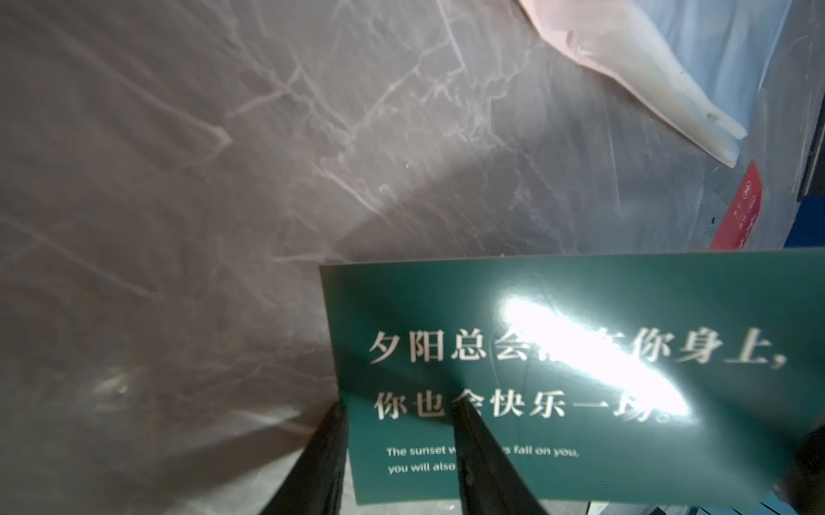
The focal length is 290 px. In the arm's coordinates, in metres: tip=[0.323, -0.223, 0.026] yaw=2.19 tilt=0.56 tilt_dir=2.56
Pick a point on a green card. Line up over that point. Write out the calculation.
Green card: pixel (637, 371)
Where the gripper would land: (404, 416)
Error right in the image ≈ 0.059 m
Error up in the image ≈ 0.018 m
Image right, in the arm's axes = (cos(yaw), sin(yaw)) = (cos(2.19), sin(2.19)) = (-0.580, 0.814)
Image up, in the arm's axes = (-sin(yaw), cos(yaw)) = (-0.814, -0.580)
Move = error right × image right + error up × image up = 0.059 × (-0.580, 0.814) + 0.018 × (-0.814, -0.580) = (-0.049, 0.038) m
Goal = tip + move = (0.323, -0.223) + (-0.049, 0.038) = (0.274, -0.185) m
Distance to move = √((-0.049)² + 0.038²) = 0.062 m
Lined up before the move (within 0.02 m)? 0.062 ≥ 0.02, so no
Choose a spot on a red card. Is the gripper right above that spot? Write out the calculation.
Red card: pixel (743, 211)
Where the gripper would land: (404, 416)
Error right in the image ≈ 0.367 m
Error up in the image ≈ 0.034 m
Image right, in the arm's axes = (cos(yaw), sin(yaw)) = (cos(2.19), sin(2.19)) = (-0.580, 0.814)
Image up, in the arm's axes = (-sin(yaw), cos(yaw)) = (-0.814, -0.580)
Move = error right × image right + error up × image up = 0.367 × (-0.580, 0.814) + 0.034 × (-0.814, -0.580) = (-0.241, 0.279) m
Goal = tip + move = (0.323, -0.223) + (-0.241, 0.279) = (0.082, 0.056) m
Distance to move = √((-0.241)² + 0.279²) = 0.369 m
Lined up (within 0.02 m)? 0.369 ≥ 0.02, so no
